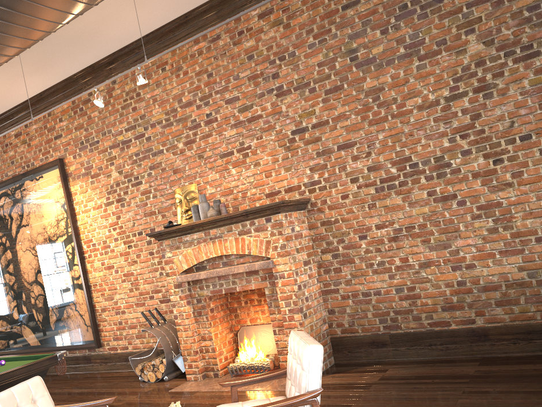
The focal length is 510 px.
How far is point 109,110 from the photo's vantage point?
7387 mm

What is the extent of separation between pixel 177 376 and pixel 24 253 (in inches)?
153

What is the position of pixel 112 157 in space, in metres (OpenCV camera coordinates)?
(-2.28, -0.65, 7.41)

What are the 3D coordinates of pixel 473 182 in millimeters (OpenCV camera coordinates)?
(1921, -198, 4823)

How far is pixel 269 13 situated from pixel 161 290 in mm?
3859

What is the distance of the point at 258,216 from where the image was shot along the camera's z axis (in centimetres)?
544

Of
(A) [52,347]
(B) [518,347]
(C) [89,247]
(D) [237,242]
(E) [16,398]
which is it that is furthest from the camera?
(A) [52,347]

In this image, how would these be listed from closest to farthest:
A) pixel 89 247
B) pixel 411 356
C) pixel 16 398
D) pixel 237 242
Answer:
pixel 16 398
pixel 411 356
pixel 237 242
pixel 89 247

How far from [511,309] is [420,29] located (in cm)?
281

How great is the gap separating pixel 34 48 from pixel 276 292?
13.9ft

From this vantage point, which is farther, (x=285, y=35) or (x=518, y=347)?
(x=285, y=35)

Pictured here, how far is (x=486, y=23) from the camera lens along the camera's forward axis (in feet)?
15.5

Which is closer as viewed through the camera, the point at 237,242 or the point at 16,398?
the point at 16,398

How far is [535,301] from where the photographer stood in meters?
4.57

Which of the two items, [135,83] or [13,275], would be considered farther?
[13,275]

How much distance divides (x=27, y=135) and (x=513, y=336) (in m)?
7.67

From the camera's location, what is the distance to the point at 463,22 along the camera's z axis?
15.8 ft

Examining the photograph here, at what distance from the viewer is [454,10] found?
16.0ft

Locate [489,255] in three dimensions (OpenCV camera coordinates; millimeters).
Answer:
(2068, 494, 4771)

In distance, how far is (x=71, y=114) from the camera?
25.7ft

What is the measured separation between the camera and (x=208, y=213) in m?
6.07

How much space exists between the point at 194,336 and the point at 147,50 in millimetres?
3770

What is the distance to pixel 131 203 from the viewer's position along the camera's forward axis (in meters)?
7.26
